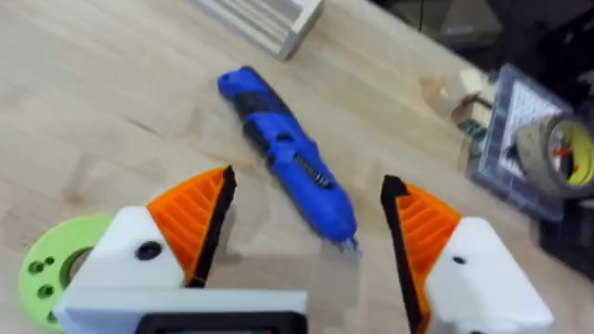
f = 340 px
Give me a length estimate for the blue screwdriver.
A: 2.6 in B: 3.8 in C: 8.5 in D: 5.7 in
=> C
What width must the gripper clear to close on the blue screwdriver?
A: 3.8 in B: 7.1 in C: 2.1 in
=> C
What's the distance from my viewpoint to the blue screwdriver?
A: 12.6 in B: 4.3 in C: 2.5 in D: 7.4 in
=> A
